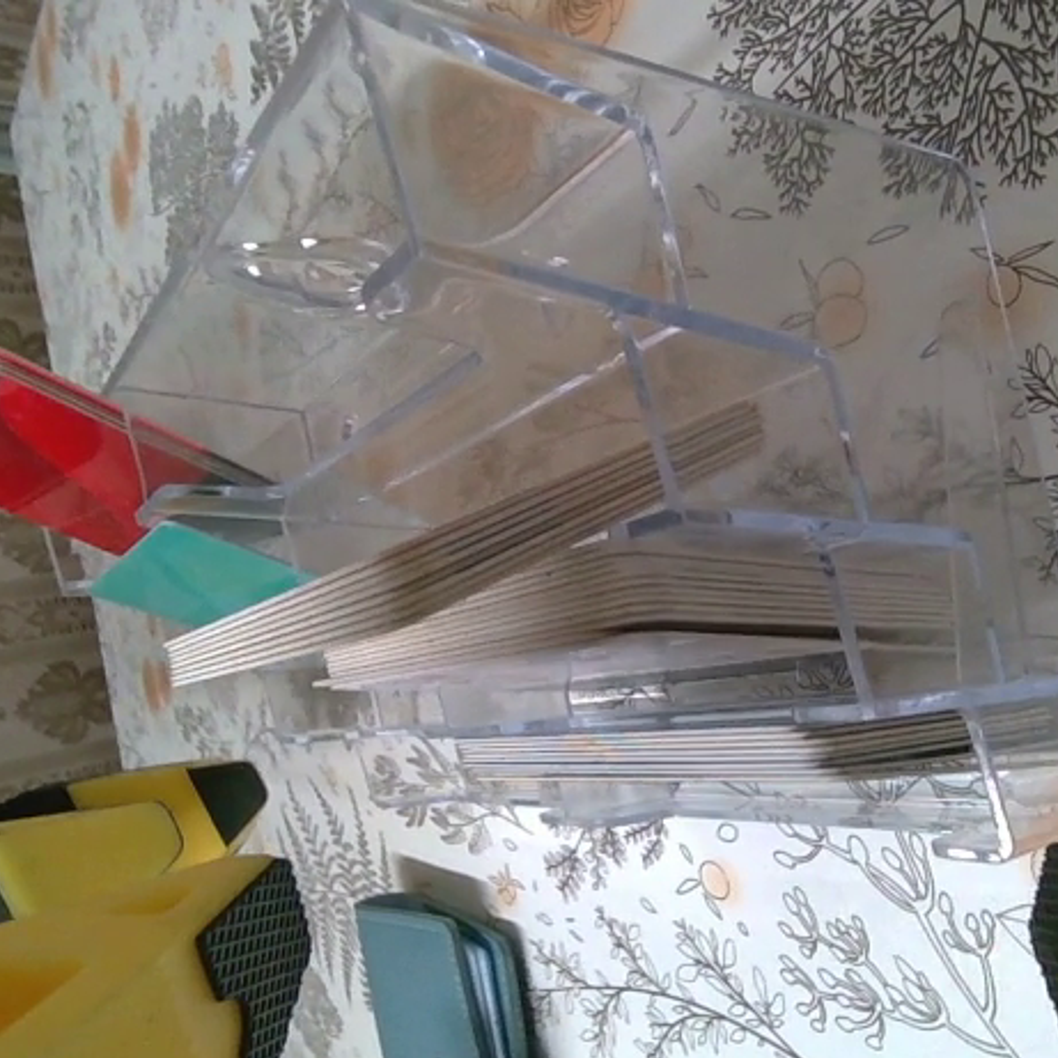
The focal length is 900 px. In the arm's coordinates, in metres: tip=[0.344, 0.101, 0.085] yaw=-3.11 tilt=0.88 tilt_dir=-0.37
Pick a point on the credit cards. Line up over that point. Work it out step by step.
Credit cards: pixel (609, 602)
Going straight down, the gripper lands at: (991, 735)
Offset right in the image: about -0.011 m
Offset up in the image: about 0.029 m
Image right, in the arm's axes = (cos(yaw), sin(yaw)) = (cos(-3.11), sin(-3.11)) = (-1.000, -0.032)
Image up, in the arm's axes = (-sin(yaw), cos(yaw)) = (0.032, -1.000)
Move = offset right * image right + offset up * image up = -0.011 * (-1.000, -0.032) + 0.029 * (0.032, -1.000) = (0.012, -0.029) m
Target = tip + move = (0.344, 0.101) + (0.012, -0.029) = (0.356, 0.072) m
Length of the move = sqrt(0.012^2 + (-0.029)^2) = 0.031 m
Lined up already (within 0.02 m)? 0.031 >= 0.02, so no
